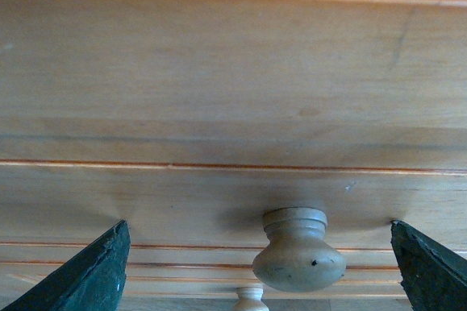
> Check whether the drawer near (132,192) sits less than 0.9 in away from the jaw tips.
Nope
